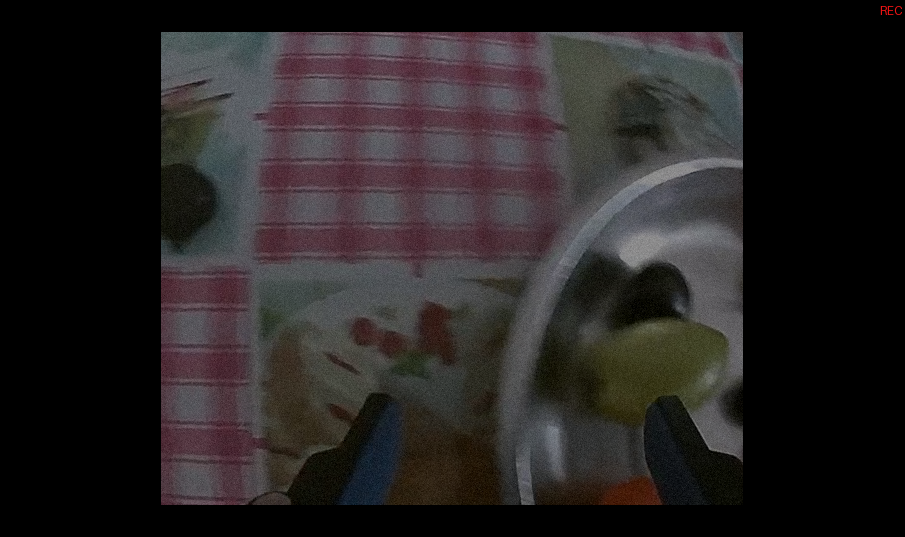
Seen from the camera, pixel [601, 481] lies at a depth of 7 inches.
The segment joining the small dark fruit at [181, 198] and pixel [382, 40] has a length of 4 inches.
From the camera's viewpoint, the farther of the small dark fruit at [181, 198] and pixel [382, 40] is pixel [382, 40].
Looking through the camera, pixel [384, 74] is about 8 inches away.
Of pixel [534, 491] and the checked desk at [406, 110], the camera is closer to pixel [534, 491].
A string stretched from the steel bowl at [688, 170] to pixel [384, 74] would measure 5 inches.
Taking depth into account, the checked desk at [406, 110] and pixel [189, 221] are 4 inches apart.
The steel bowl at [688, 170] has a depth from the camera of 7 inches.
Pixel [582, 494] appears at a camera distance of 7 inches.
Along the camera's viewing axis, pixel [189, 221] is 6 inches out.
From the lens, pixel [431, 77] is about 8 inches away.
